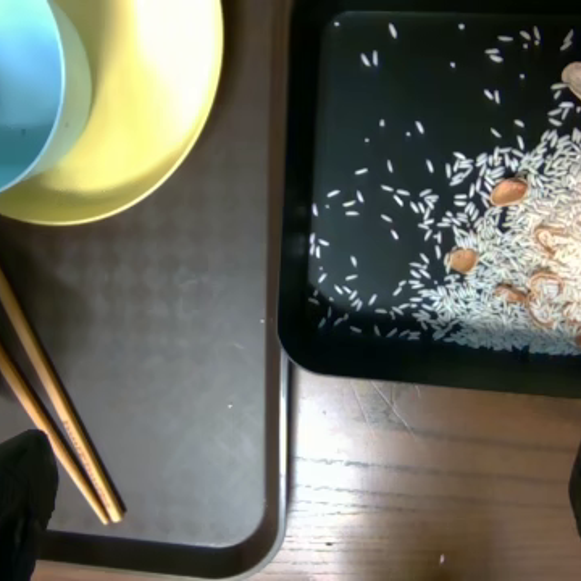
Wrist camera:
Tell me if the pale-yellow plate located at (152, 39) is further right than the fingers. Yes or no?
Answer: no
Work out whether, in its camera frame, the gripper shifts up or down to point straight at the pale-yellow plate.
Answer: up
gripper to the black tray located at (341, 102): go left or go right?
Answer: right
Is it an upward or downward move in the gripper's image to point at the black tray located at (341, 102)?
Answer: up
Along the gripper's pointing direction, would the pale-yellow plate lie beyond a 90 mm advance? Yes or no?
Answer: yes
